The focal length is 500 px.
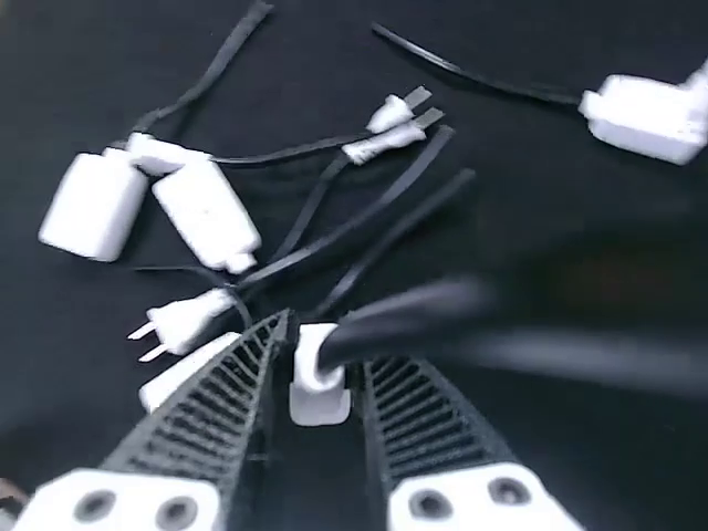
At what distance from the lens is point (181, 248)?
25.8 cm

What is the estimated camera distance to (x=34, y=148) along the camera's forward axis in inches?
11.17

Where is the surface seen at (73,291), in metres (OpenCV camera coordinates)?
(-0.138, 0.017, 0.254)

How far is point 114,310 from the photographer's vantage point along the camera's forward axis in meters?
0.25

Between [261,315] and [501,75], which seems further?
[501,75]

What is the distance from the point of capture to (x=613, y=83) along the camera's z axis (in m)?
0.26

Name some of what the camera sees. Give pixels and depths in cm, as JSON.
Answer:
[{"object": "white block", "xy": [205, 216], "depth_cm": 23.9}, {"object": "pronged plug", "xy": [183, 321], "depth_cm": 23.3}, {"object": "small white plug", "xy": [319, 389], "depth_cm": 11.8}]

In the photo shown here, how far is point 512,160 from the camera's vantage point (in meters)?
0.26

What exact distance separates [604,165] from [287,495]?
0.22m

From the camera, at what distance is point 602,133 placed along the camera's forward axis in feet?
0.86

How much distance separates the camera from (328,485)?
0.724 ft

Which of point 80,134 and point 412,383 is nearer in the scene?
point 412,383

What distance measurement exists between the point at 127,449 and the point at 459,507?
0.05 m

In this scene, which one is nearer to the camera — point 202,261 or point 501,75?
point 202,261

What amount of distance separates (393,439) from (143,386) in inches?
7.13

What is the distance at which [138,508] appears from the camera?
70 millimetres

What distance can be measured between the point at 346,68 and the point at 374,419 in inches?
9.32

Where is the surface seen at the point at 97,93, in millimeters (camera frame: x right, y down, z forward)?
(-145, -96, 293)
